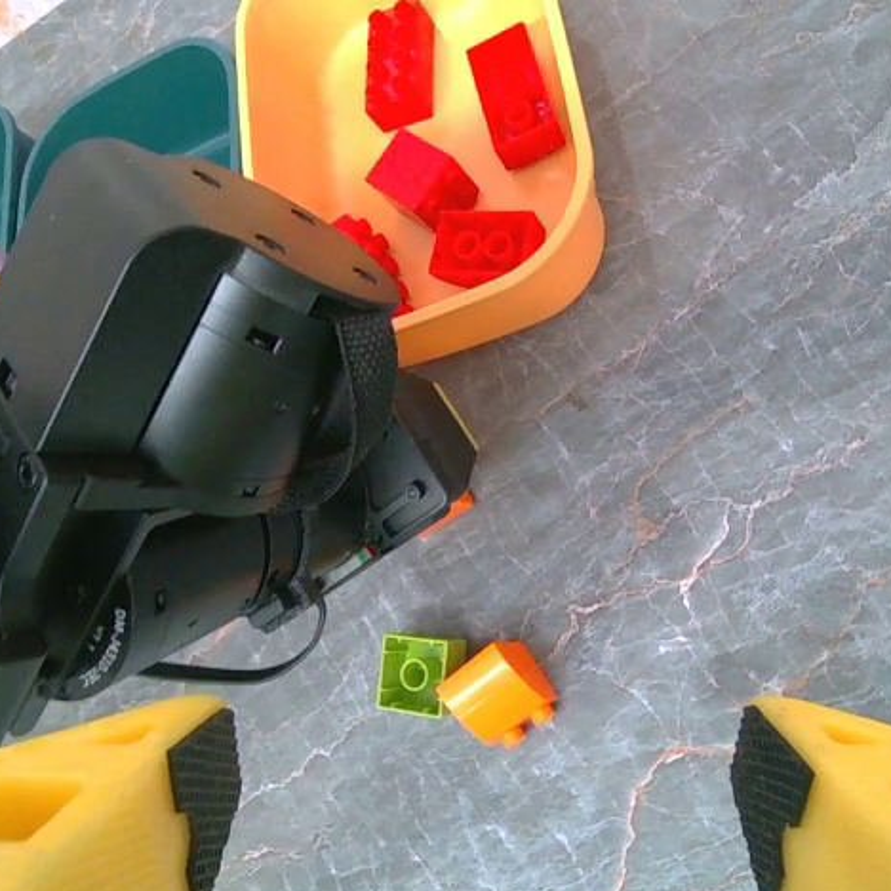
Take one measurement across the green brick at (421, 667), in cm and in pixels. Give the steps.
Actual size ~ 3.2 cm
Edges: (415, 714), (425, 637)
Apparent size = sqrt((425 - 415)**2 + (714 - 637)**2) = 78 px
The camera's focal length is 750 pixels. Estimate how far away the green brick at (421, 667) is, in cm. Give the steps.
Depth = focal length * actual size / apparent size = 750 * 3.2 / 78 = 30.8 cm
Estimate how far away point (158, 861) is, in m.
0.07
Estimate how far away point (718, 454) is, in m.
0.30
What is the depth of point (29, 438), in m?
0.13
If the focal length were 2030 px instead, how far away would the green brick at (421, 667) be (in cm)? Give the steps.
Depth = focal length * actual size / apparent size = 2030 * 3.2 / 78 = 83.3 cm
